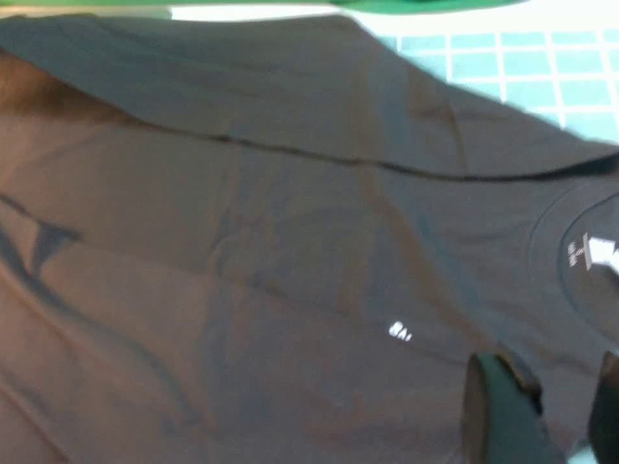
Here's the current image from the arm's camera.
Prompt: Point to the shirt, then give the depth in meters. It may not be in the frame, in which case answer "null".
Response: x=231, y=226, 0.50 m

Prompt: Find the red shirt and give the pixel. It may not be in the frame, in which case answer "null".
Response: null

